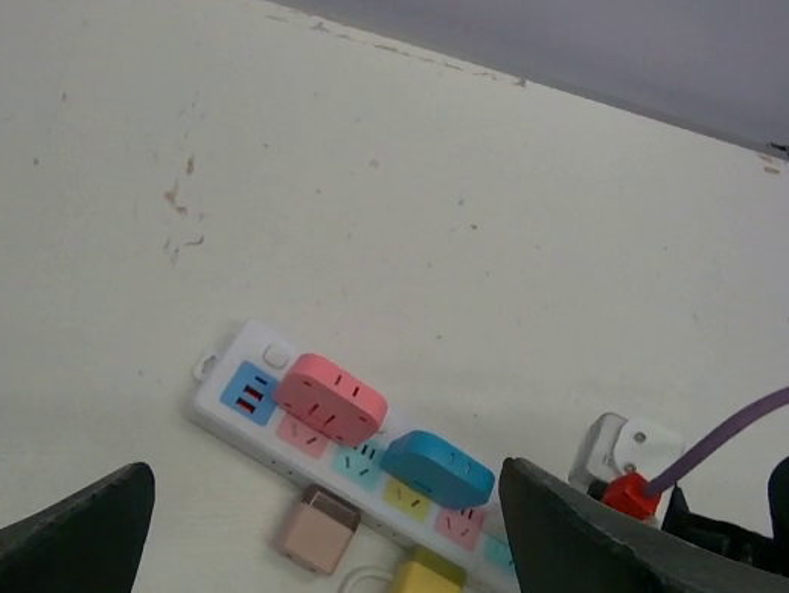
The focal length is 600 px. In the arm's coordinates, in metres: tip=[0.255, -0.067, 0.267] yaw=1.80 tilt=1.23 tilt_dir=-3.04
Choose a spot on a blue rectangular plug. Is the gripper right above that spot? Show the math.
Blue rectangular plug: at (419, 458)
Where the gripper would land: (206, 548)
Error right in the picture ≈ 0.114 m
Error up in the picture ≈ 0.050 m
Picture right, in the arm's axes = (cos(yaw), sin(yaw)) = (cos(1.80), sin(1.80)) = (-0.227, 0.974)
Picture up, in the arm's axes = (-sin(yaw), cos(yaw)) = (-0.974, -0.227)
Move = error right × picture right + error up × picture up = 0.114 × (-0.227, 0.974) + 0.050 × (-0.974, -0.227) = (-0.075, 0.100) m
Goal = tip + move = (0.255, -0.067) + (-0.075, 0.100) = (0.180, 0.033) m
Length of the move = √((-0.075)² + 0.100²) = 0.125 m
Lined up (within 0.02 m)? 0.125 ≥ 0.02, so no
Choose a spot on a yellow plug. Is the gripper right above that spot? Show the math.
Yellow plug: at (427, 587)
Where the gripper would land: (206, 548)
Error right in the picture ≈ 0.142 m
Error up in the picture ≈ -0.023 m
Picture right, in the arm's axes = (cos(yaw), sin(yaw)) = (cos(1.80), sin(1.80)) = (-0.227, 0.974)
Picture up, in the arm's axes = (-sin(yaw), cos(yaw)) = (-0.974, -0.227)
Move = error right × picture right + error up × picture up = 0.142 × (-0.227, 0.974) + (-0.023) × (-0.974, -0.227) = (-0.010, 0.144) m
Goal = tip + move = (0.255, -0.067) + (-0.010, 0.144) = (0.245, 0.077) m
Length of the move = √((-0.010)² + 0.144²) = 0.144 m
Lined up (within 0.02 m)? 0.144 ≥ 0.02, so no
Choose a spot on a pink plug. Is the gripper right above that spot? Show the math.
Pink plug: at (317, 392)
Where the gripper would land: (206, 548)
Error right in the picture ≈ 0.050 m
Error up in the picture ≈ 0.086 m
Picture right, in the arm's axes = (cos(yaw), sin(yaw)) = (cos(1.80), sin(1.80)) = (-0.227, 0.974)
Picture up, in the arm's axes = (-sin(yaw), cos(yaw)) = (-0.974, -0.227)
Move = error right × picture right + error up × picture up = 0.050 × (-0.227, 0.974) + 0.086 × (-0.974, -0.227) = (-0.095, 0.029) m
Goal = tip + move = (0.255, -0.067) + (-0.095, 0.029) = (0.160, -0.038) m
Length of the move = √((-0.095)² + 0.029²) = 0.099 m
Lined up (within 0.02 m)? 0.099 ≥ 0.02, so no
